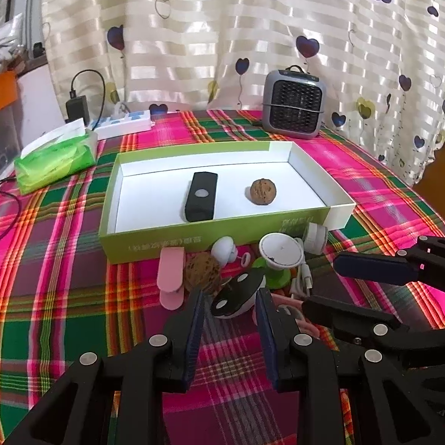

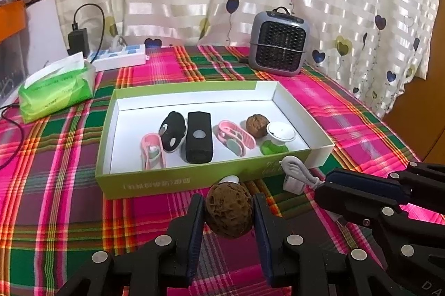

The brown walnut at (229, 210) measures 2.4 centimetres across.
